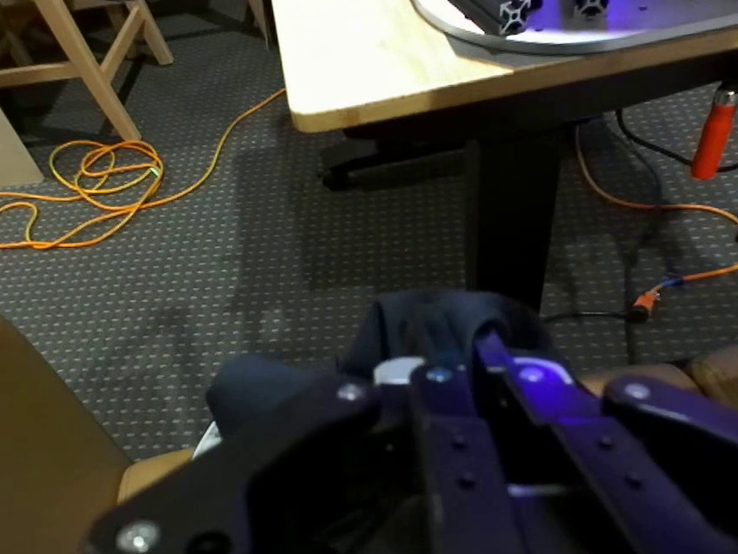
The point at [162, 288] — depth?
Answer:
110.8 centimetres
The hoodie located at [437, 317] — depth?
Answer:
16.0 centimetres
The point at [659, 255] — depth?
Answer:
102.4 centimetres
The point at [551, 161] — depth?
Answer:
57.2 centimetres
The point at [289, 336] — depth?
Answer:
100.0 centimetres
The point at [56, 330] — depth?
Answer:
107.6 centimetres
